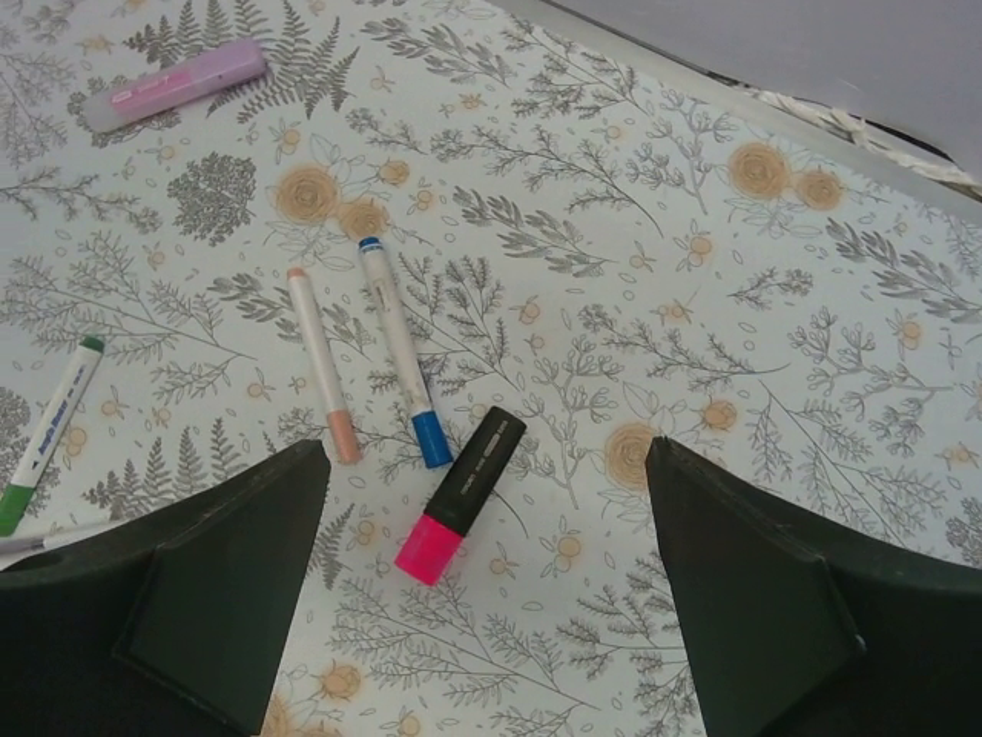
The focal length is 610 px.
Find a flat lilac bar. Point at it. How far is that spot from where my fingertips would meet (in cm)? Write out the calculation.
Where the fingertips would meet: pixel (485, 453), depth ~ 14.9 cm
Flat lilac bar: pixel (174, 85), depth ~ 37.9 cm
Forward = object depth - fingertip depth = 37.9 - 14.9 = 23.0 cm
Right of the fingertips ~ -20.1 cm
Down from the fingertips ~ -20.3 cm
Straight-line distance = sqrt(forward**2 + right**2 + down**2) = sqrt(23.0**2 + (-20.1)**2 + (-20.3)**2) = 36.7 cm
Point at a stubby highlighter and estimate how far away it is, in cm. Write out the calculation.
Pixel: (462, 495)
Edge pixels: (414, 576), (508, 412)
Size in the image = sqrt((508 - 414)**2 + (576 - 412)**2) = 189 px
Physical size ~ 10.4 cm
Distance from the camera = focal length * physical size / size in the image = 610 * 10.4 / 189 = 33.6 cm
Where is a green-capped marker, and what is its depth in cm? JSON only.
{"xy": [54, 435], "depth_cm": 34.9}
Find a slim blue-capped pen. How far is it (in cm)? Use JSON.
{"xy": [396, 350], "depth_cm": 35.2}
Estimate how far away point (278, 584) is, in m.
0.116
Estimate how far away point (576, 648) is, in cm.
33.5
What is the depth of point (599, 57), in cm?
40.1
